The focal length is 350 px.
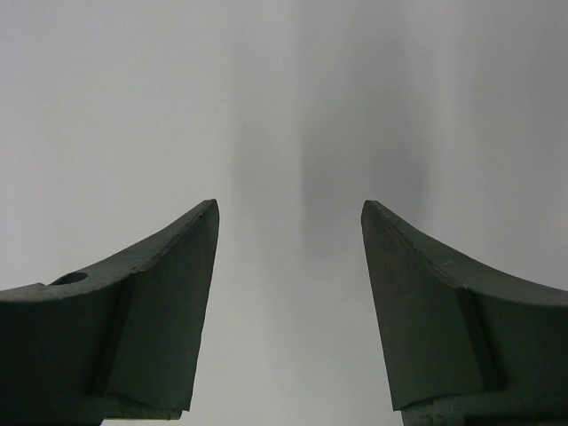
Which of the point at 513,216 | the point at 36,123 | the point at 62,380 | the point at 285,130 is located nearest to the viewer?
the point at 62,380

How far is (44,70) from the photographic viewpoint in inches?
14.88

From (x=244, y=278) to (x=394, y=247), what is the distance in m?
0.18

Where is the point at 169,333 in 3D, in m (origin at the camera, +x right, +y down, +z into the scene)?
(-0.032, 0.032, 0.094)

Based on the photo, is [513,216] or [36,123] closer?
[513,216]

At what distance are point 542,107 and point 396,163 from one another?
0.09m

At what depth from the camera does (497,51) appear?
0.680 feet

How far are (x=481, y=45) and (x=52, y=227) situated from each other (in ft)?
1.34

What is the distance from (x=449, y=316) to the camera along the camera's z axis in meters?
0.07

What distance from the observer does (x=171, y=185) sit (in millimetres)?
294

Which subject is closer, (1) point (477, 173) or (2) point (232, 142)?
(1) point (477, 173)

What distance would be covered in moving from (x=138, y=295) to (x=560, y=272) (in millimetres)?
221

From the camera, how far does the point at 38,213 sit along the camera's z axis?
358mm

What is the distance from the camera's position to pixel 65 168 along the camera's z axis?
0.35m

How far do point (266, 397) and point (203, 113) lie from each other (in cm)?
23.2

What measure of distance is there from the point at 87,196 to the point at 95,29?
0.584ft

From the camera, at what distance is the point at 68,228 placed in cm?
34.1

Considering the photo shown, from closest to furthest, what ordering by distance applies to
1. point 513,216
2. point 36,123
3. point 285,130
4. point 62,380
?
point 62,380 < point 513,216 < point 285,130 < point 36,123

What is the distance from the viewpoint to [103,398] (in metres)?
0.07

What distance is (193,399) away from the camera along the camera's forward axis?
27.6 cm

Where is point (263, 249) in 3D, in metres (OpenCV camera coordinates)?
(-0.016, 0.024, 0.260)

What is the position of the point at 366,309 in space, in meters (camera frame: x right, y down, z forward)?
(0.056, 0.061, 0.228)

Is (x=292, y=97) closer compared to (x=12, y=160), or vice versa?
(x=292, y=97)
